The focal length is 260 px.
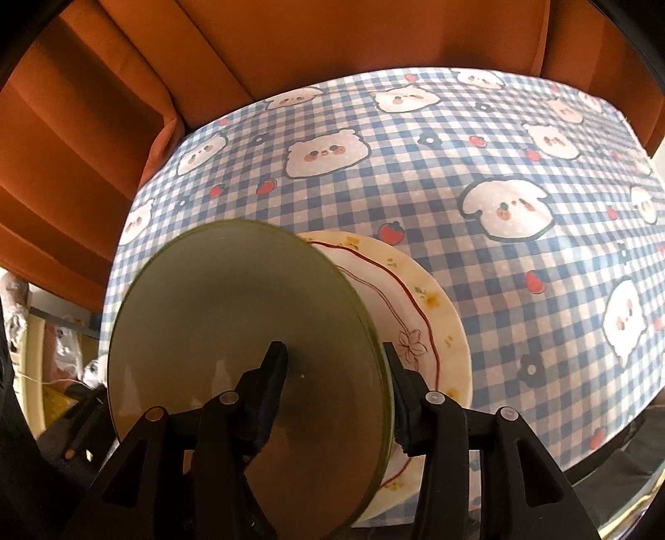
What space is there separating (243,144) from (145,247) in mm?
209

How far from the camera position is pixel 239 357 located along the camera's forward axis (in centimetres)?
11.2

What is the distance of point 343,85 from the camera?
12.95 inches

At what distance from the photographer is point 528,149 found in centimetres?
21.8

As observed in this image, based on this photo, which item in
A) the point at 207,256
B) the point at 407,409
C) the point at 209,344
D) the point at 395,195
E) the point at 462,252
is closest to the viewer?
the point at 407,409

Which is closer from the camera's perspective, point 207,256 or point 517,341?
point 207,256

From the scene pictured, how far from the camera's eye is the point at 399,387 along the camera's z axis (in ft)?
0.25

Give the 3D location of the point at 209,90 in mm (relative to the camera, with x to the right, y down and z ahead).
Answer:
(-208, -336, 309)

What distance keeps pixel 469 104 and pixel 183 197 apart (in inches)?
17.42

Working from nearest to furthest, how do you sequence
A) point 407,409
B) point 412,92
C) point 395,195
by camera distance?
point 407,409, point 395,195, point 412,92

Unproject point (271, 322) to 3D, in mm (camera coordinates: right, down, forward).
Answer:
(-25, 16, 105)

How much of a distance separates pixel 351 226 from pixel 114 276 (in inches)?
14.73

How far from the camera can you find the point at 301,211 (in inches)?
9.78

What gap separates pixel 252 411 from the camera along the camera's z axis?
0.223 feet

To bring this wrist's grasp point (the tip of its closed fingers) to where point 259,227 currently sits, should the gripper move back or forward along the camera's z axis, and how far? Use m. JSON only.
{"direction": "back", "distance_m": 0.050}

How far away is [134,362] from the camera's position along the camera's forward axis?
0.304ft

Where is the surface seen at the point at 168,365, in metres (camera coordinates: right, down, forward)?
(-0.081, 0.040, 0.104)

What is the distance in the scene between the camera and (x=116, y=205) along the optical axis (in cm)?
41.9

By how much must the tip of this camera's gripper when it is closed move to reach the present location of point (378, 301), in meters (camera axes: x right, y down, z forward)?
(0.027, -0.026, 0.023)

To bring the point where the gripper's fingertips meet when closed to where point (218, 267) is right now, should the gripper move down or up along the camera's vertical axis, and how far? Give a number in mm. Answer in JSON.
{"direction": "up", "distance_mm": 43}

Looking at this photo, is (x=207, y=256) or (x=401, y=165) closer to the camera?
(x=207, y=256)

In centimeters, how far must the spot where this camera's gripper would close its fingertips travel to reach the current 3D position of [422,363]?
5.1

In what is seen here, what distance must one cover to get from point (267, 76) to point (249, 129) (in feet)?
0.39

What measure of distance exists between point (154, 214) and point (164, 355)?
0.32m

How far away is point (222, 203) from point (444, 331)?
276 mm

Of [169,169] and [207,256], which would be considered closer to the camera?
[207,256]

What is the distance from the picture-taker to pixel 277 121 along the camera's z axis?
0.33 metres
